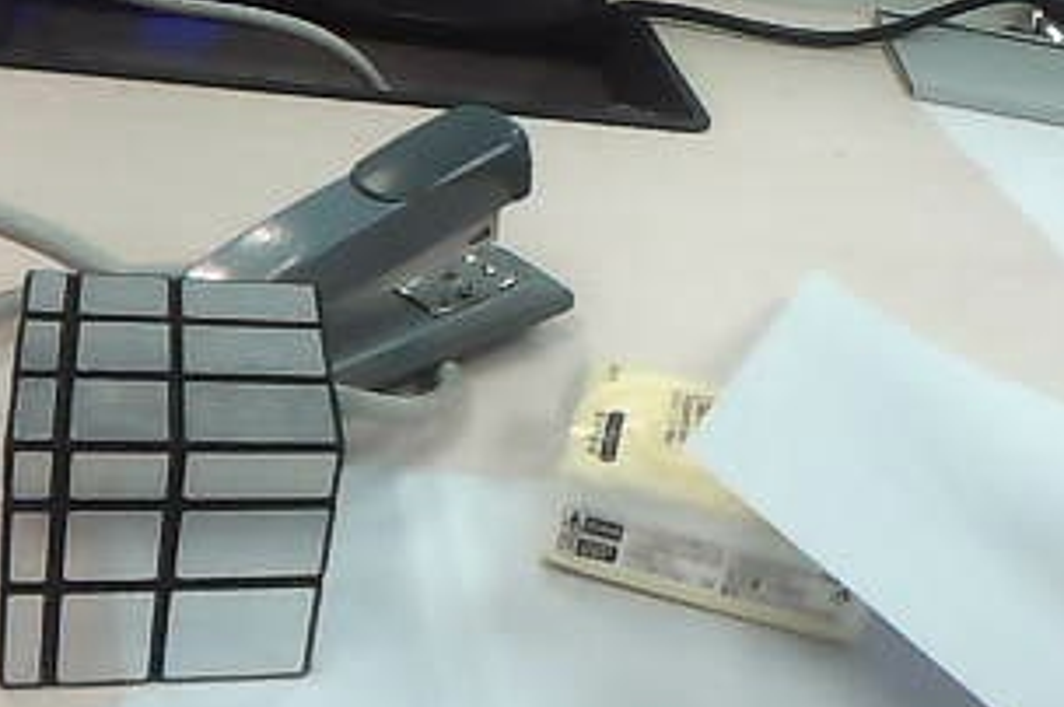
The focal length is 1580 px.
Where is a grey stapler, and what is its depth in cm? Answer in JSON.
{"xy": [407, 267], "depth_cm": 39.4}
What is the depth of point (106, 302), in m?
0.314
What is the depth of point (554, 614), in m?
0.349
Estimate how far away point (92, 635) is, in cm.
29.7
